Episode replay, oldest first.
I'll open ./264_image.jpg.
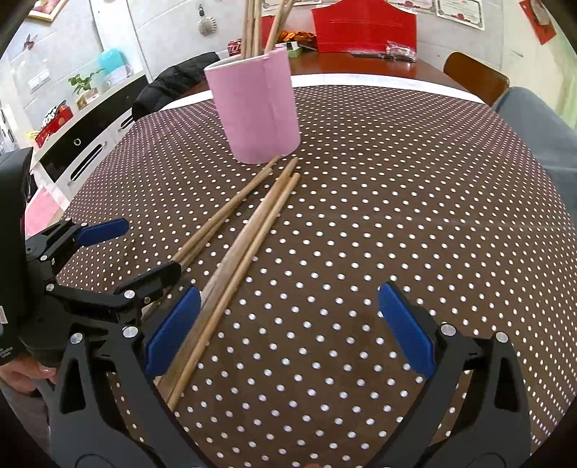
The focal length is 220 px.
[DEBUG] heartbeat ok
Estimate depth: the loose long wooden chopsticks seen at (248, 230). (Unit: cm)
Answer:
Its depth is about 16.5 centimeters.
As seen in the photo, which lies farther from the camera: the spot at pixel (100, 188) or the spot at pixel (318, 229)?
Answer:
My answer is the spot at pixel (100, 188).
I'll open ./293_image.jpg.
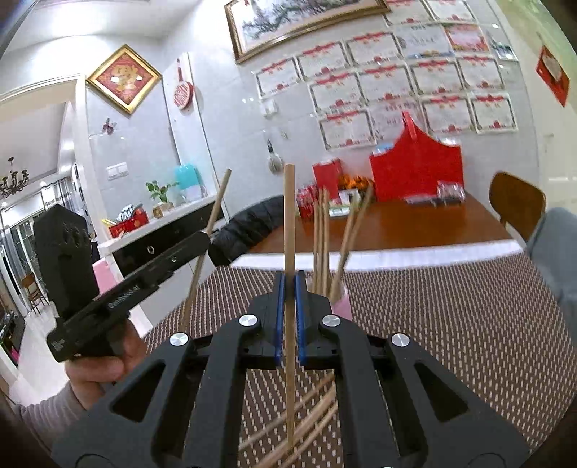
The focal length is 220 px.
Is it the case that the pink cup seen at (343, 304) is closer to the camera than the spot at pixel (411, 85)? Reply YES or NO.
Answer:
YES
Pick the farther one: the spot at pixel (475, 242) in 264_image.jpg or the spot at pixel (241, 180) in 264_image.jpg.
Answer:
The spot at pixel (241, 180) in 264_image.jpg is the more distant one.
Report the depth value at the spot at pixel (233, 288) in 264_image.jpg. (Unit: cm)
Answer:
Around 13.8 centimeters.
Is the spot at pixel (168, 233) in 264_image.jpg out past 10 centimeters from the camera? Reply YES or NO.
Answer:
YES
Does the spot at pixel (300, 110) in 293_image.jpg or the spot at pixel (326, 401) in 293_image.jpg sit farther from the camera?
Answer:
The spot at pixel (300, 110) in 293_image.jpg is more distant.
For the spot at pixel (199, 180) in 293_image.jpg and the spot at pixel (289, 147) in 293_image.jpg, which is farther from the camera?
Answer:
The spot at pixel (199, 180) in 293_image.jpg, by depth.
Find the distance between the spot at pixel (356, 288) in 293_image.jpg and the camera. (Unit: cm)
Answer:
Looks like 41.8 centimeters.
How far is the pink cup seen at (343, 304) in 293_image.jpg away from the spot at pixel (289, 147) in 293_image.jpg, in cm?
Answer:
About 110.0 centimeters, straight-line.
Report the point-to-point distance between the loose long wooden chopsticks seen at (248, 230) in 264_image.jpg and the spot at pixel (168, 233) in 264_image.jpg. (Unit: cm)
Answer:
About 8.3 centimeters apart.
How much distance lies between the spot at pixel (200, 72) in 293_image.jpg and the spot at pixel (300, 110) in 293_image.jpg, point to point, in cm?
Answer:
Around 87.3 centimeters.
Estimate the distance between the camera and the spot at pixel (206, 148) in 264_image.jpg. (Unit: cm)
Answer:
I'd say 26.9 centimeters.
